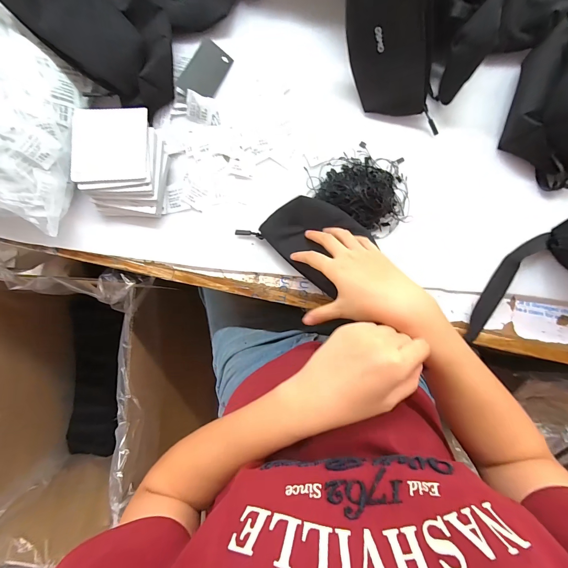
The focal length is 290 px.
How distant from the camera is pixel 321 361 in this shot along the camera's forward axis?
254mm

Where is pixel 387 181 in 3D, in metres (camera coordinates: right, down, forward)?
(0.147, -0.147, 0.419)

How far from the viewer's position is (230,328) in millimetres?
529

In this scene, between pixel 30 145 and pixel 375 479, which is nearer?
pixel 375 479

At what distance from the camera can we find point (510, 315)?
0.409m

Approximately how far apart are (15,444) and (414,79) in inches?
44.97

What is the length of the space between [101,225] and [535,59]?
646mm

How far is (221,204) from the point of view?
448mm

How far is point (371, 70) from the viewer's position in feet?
1.331

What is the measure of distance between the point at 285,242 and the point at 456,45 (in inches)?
12.30

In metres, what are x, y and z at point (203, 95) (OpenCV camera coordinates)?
(-0.121, -0.284, 0.444)

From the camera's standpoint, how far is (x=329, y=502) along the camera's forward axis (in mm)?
203

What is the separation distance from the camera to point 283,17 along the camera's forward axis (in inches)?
18.33

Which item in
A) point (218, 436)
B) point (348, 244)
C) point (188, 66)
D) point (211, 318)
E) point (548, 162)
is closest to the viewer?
point (218, 436)

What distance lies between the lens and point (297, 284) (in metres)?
0.437

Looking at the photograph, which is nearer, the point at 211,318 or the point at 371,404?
the point at 371,404

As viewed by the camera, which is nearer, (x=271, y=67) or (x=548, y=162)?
(x=548, y=162)

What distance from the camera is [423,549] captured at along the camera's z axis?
0.182 m

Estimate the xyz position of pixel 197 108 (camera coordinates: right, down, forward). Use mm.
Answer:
(-131, -266, 446)

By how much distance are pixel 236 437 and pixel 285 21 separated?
1.938 feet

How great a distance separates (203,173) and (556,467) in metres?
0.536

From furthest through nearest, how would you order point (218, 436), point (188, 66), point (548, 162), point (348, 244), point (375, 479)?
point (188, 66) → point (548, 162) → point (348, 244) → point (218, 436) → point (375, 479)

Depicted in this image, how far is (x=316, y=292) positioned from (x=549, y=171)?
34.9cm
